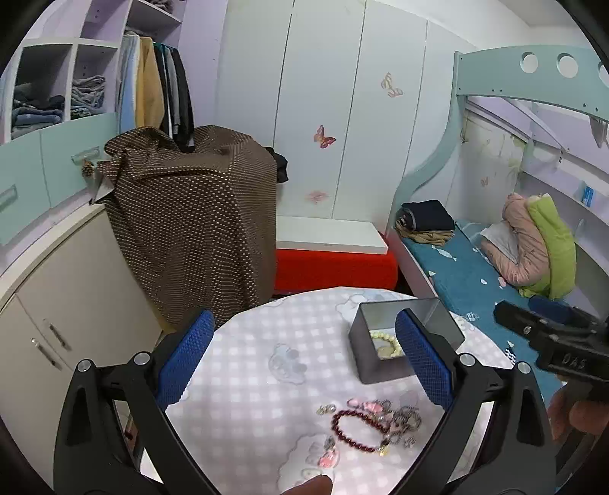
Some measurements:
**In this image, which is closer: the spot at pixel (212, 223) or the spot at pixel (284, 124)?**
The spot at pixel (212, 223).

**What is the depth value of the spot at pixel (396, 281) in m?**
About 1.284 m.

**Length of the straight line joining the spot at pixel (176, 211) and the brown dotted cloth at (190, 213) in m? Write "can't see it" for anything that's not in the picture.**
About 0.052 m.

